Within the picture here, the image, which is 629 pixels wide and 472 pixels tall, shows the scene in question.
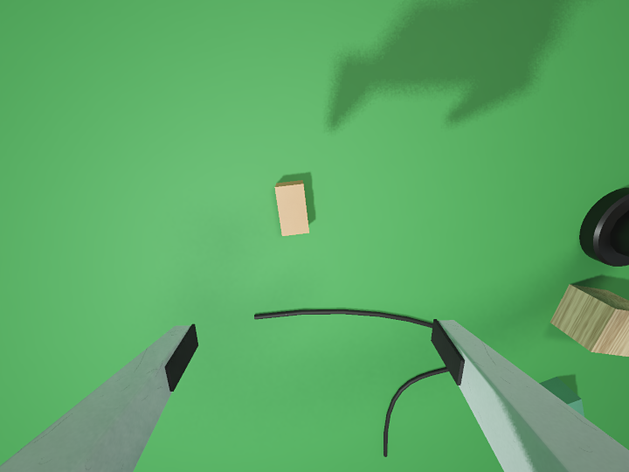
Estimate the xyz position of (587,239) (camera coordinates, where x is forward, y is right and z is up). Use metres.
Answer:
(0.340, 0.312, -0.004)

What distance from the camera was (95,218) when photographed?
30.2 cm

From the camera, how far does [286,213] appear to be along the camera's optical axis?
0.949 ft

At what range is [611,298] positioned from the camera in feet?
1.143

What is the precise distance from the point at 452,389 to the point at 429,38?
42.6 centimetres

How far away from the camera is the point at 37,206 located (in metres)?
0.294

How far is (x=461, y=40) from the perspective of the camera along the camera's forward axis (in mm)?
274

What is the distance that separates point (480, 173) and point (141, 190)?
0.350m

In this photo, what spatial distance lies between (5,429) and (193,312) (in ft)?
0.985

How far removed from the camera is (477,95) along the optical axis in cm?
29.1

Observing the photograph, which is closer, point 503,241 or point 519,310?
point 503,241

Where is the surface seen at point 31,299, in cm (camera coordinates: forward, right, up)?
(32.5, -31.0, -6.9)

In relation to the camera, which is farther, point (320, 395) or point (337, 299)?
point (320, 395)

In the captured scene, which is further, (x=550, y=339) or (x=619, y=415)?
(x=619, y=415)

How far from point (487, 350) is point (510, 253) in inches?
12.50

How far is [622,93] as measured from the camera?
0.300m

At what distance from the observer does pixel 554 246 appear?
1.151 ft
